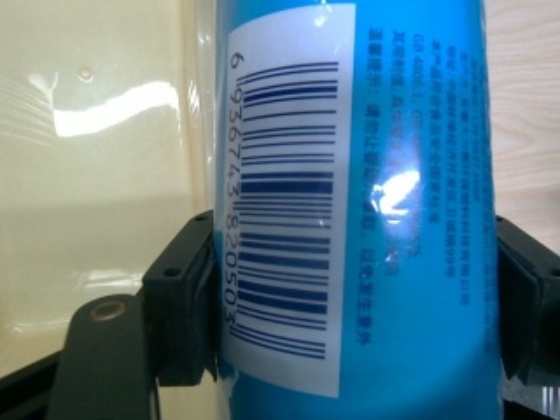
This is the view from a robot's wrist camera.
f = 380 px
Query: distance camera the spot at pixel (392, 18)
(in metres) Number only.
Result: 0.062
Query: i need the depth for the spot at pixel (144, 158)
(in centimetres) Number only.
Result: 29.9
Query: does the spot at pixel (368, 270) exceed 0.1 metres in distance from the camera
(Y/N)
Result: N
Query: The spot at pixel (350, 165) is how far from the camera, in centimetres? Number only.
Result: 6.2
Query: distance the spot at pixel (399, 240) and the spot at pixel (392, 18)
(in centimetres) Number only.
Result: 3.7
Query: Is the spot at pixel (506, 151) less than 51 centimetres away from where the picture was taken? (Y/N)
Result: Y
